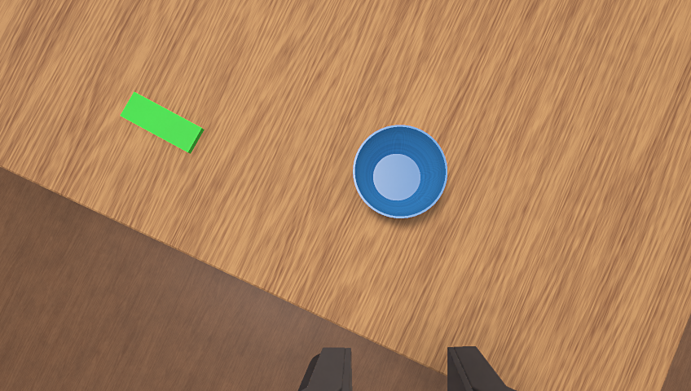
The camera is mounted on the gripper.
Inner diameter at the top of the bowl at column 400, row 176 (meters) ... 0.086 metres
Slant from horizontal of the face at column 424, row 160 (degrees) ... 64 degrees
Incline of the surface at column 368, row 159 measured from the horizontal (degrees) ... 65 degrees
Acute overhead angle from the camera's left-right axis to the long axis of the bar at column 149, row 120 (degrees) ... 28 degrees
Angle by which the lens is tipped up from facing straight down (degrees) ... 6 degrees
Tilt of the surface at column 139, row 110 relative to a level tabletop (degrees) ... 0 degrees
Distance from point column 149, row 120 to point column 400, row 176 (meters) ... 0.271 metres
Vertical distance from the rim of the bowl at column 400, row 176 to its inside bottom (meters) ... 0.042 metres
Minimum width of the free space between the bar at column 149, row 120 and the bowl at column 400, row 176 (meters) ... 0.170 metres
